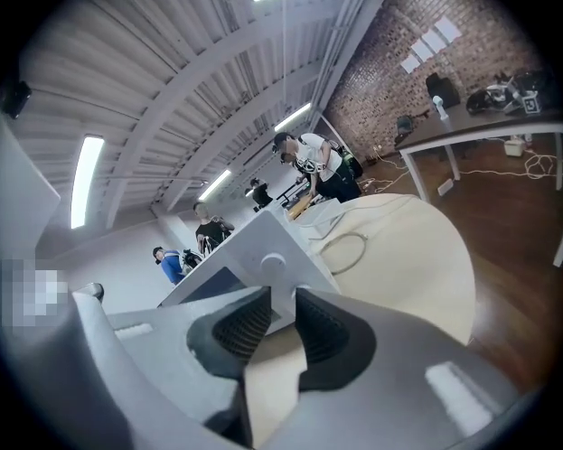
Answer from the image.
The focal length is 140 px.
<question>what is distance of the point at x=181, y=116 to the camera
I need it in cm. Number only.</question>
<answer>142.1</answer>
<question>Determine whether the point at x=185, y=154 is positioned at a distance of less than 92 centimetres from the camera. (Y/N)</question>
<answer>N</answer>
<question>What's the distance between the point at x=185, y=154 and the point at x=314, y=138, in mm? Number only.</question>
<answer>2537</answer>
